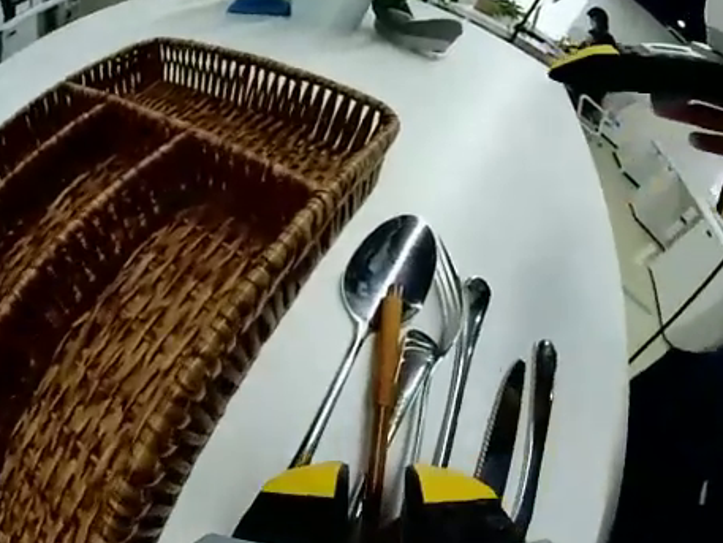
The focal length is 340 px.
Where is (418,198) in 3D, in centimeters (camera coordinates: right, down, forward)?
(4.0, -5.2, 23.0)

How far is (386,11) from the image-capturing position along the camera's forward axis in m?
0.454

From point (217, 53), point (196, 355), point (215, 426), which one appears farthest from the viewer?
point (217, 53)

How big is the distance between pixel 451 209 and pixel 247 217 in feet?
0.470

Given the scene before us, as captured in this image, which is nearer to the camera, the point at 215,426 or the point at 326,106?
the point at 215,426

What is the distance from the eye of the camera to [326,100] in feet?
0.670

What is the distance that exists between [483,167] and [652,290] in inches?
103.20

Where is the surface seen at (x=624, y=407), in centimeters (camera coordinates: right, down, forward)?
(19.8, 9.9, 17.8)

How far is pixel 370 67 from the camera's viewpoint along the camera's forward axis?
1.207ft

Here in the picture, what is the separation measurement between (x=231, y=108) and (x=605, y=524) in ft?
1.310

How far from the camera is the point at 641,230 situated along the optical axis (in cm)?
240.1

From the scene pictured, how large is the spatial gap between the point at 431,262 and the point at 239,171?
0.345 feet

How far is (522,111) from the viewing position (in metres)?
0.465

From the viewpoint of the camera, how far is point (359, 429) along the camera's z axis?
0.430ft

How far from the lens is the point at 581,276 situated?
245 mm

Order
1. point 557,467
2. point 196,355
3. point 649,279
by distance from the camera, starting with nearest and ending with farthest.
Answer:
1. point 196,355
2. point 557,467
3. point 649,279

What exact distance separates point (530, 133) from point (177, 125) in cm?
44.4

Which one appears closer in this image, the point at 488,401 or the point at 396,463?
the point at 396,463

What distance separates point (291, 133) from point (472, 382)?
0.659ft

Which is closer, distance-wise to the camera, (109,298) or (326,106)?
(109,298)

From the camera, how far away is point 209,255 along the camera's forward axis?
0.496 ft

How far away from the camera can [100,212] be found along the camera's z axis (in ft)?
0.352

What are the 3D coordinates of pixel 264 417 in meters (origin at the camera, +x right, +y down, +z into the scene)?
(-0.040, 0.059, 0.123)
